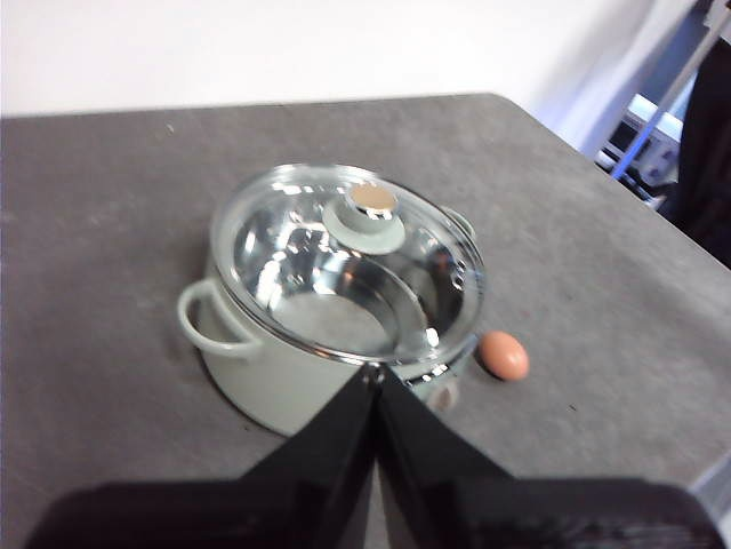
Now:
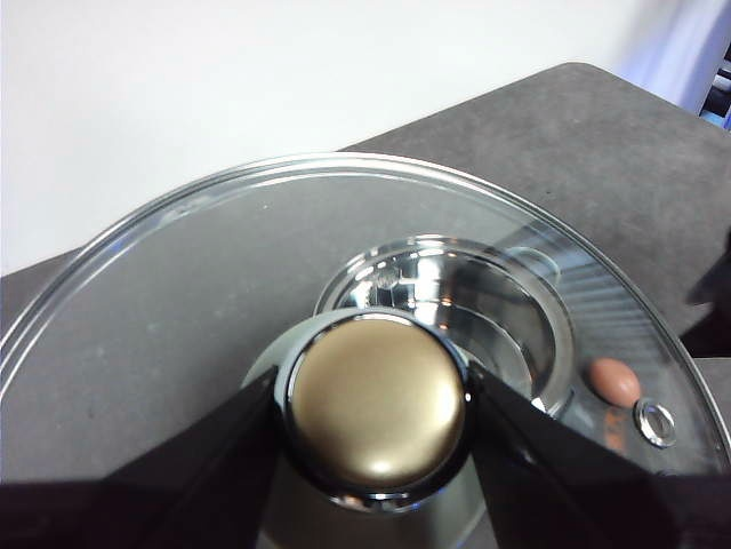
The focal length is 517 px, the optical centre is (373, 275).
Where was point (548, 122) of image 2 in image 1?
[467, 135]
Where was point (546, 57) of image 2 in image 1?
[473, 80]
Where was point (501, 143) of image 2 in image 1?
[423, 140]
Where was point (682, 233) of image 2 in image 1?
[568, 249]
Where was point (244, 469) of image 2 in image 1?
on the gripper
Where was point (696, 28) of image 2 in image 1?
[597, 98]
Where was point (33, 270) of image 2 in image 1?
out of view
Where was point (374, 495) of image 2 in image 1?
moved
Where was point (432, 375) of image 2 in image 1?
moved
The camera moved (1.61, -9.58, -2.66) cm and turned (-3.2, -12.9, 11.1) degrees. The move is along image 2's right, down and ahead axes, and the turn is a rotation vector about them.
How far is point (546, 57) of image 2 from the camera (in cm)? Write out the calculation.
Match in image 1: (473, 80)
Lens distortion: small
Corrected for the turn = (473, 80) rotated by (3.2, 12.9, -11.1) degrees = (557, 3)
Shift in y = 3 - 57 = -54 px
Pixels from centre = 3 - 275 = -272 px
Depth = (focal length × move down - pixels from centre × move ahead) / shift = (517 × (-9.58) - (-272) × (-2.66)) / (-54) = (-4952.86 - 723.52) / (-54) = -5676.38 / (-54) = 105.1 cm
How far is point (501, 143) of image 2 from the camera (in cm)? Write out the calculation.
Match in image 1: (423, 140)
Lens distortion: small
Corrected for the turn = (423, 140) rotated by (3.2, 12.9, -11.1) degrees = (514, 83)
Shift in y = 83 - 143 = -60 px
Pixels from centre = 83 - 275 = -192 px
Depth = (focal length × move down - pixels from centre × move ahead) / shift = (517 × (-9.58) - (-192) × (-2.66)) / (-60) = (-4952.86 - 510.72) / (-60) = -5463.58 / (-60) = 91.1 cm
